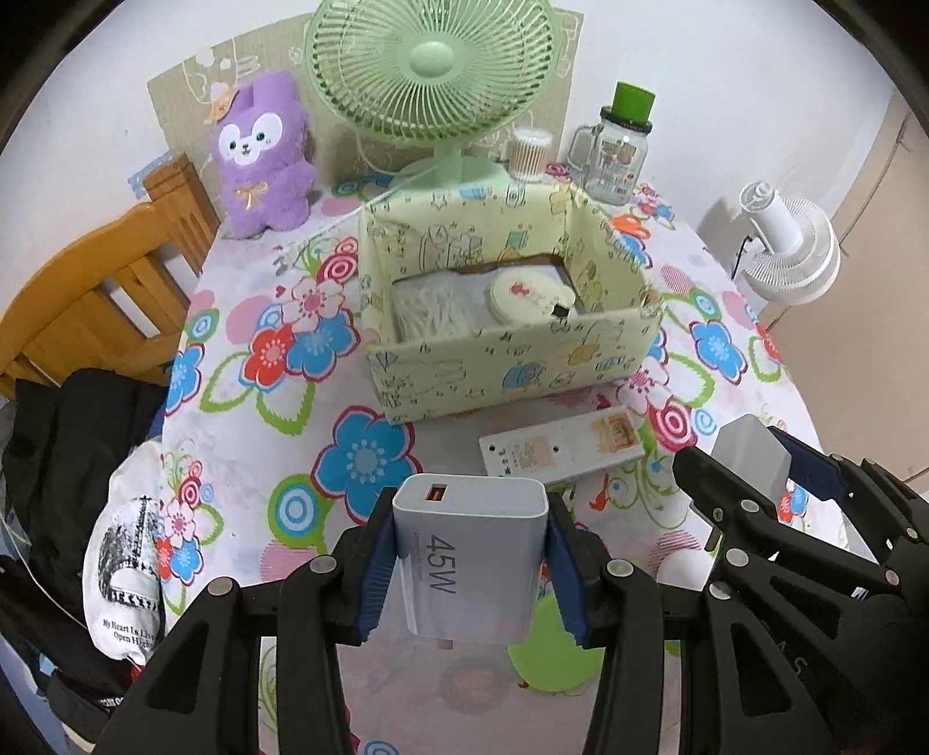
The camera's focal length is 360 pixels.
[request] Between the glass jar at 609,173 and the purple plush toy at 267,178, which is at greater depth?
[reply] The glass jar.
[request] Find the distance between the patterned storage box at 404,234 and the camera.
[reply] 27.5 centimetres.
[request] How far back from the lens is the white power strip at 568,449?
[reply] 24.6 centimetres.
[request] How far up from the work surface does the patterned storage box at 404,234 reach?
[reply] 9.9 centimetres.
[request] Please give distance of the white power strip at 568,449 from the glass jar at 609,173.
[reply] 39.0 centimetres.
